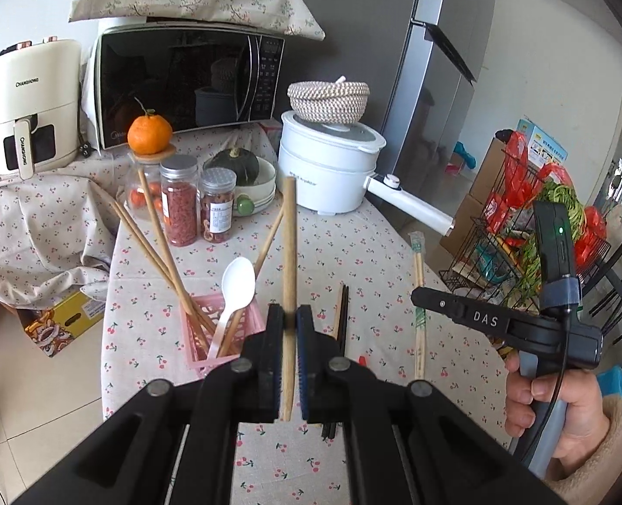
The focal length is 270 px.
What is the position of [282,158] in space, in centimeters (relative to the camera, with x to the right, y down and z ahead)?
(-6.1, -20.5, 55.2)

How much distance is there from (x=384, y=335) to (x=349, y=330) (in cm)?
5.6

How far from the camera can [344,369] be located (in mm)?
78

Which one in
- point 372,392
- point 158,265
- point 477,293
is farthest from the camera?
point 477,293

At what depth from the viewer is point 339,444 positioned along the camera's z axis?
0.246 metres

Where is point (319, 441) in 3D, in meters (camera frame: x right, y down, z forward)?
(0.014, 0.213, 0.247)

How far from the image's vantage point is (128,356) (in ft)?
0.841

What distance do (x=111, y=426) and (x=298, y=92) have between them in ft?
1.838

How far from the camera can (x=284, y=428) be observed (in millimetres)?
252

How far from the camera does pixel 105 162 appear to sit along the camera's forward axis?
16.38 inches

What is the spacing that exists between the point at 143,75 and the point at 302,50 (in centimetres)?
54.7

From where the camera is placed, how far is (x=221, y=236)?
17.50 inches

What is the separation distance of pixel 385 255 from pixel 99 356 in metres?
0.733

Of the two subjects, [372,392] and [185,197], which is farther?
[185,197]

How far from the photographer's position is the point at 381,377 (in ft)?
1.070

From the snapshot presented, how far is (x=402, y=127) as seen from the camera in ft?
2.020

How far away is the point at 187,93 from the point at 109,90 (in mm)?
179

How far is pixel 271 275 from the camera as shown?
1.392ft

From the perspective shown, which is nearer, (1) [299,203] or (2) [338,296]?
(2) [338,296]

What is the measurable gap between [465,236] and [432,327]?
0.903 meters

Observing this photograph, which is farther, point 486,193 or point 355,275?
point 486,193

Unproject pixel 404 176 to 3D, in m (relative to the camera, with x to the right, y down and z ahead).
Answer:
(0.304, -0.240, 0.795)

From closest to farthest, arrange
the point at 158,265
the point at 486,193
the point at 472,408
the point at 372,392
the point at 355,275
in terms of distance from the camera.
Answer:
the point at 372,392, the point at 158,265, the point at 472,408, the point at 355,275, the point at 486,193
